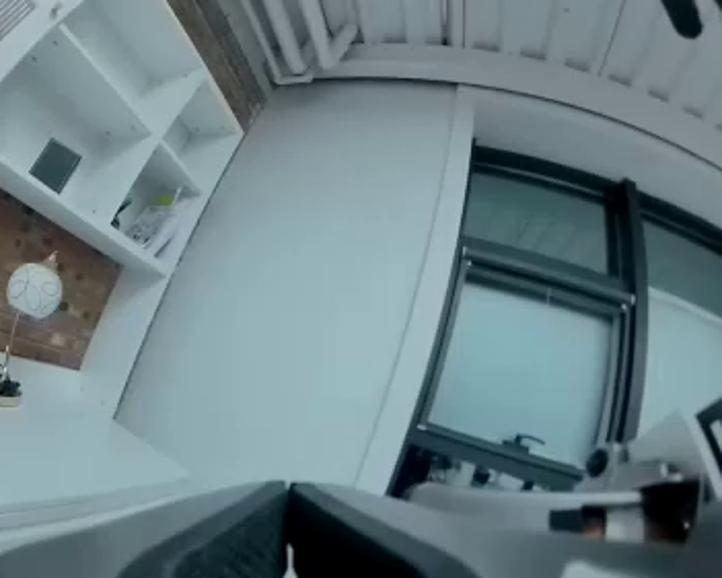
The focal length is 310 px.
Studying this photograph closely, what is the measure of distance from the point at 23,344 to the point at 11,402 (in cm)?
32.2

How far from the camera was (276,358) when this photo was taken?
1064mm

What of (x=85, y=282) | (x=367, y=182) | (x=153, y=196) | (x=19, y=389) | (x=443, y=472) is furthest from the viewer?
(x=367, y=182)

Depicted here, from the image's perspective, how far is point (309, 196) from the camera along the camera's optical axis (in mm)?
1365

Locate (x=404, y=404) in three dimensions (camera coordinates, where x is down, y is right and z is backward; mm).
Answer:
(366, 148, -973)

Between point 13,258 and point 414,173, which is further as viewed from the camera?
point 414,173

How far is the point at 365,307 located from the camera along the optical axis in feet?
3.71

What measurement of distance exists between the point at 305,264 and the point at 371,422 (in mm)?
645

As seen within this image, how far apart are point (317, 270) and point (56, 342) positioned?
1.01 m

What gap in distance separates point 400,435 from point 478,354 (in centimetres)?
61.0

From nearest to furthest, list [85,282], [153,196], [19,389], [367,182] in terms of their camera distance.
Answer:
1. [19,389]
2. [85,282]
3. [153,196]
4. [367,182]

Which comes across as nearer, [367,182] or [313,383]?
[313,383]

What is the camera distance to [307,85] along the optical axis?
5.763 ft

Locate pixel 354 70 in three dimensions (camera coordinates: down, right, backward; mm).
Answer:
(-1222, 17, -1610)

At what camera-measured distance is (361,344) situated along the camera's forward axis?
42.34 inches

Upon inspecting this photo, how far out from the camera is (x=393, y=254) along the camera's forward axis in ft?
3.99

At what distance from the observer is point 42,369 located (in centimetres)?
62.5

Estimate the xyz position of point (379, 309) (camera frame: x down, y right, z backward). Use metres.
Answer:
(0.073, 0.067, -1.126)

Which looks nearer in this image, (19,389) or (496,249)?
(19,389)

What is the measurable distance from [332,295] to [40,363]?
1.08 meters

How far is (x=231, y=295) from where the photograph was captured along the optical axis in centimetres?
118.7

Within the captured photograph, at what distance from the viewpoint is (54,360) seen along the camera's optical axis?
2.333ft

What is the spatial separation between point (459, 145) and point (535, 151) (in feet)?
2.21
